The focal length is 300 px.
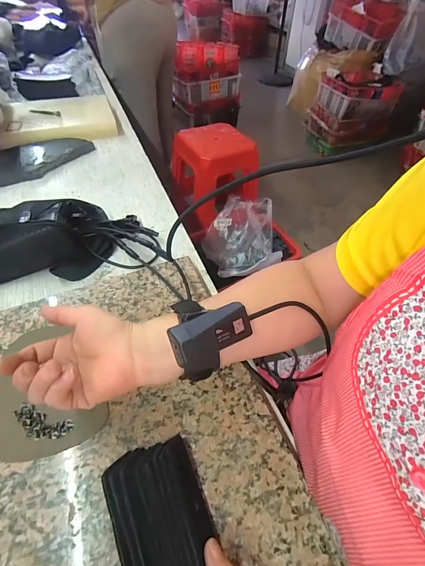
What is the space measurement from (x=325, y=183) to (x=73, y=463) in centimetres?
204.6

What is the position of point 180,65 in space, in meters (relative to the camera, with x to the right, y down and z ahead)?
(-0.227, -1.593, 2.121)

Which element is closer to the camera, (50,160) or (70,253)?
(70,253)

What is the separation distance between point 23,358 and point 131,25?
4.793ft

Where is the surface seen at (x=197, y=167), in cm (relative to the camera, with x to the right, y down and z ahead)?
(-6.1, -50.7, 127.4)

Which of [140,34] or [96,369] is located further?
[140,34]

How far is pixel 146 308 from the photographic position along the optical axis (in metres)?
0.429

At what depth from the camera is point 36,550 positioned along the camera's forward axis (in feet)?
0.903

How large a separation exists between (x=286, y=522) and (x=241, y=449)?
70mm

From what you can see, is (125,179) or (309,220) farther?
(309,220)

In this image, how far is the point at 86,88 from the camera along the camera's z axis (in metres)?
0.964

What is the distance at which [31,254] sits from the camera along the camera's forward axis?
469 mm

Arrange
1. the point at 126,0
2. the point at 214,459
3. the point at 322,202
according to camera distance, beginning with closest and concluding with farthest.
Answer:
the point at 214,459 < the point at 126,0 < the point at 322,202

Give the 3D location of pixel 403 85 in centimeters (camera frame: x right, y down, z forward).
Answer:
(145.0, -150.9, 213.4)

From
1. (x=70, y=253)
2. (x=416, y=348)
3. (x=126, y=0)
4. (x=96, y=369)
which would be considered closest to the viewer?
(x=416, y=348)

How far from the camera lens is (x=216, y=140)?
1.367 m

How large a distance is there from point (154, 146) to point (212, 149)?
1.347ft

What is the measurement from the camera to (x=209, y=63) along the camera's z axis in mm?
2315

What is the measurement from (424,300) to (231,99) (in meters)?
2.804

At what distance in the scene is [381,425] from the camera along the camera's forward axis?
0.201 metres

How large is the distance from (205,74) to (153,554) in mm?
2797

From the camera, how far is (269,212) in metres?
1.294

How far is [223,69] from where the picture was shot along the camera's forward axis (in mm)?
2408
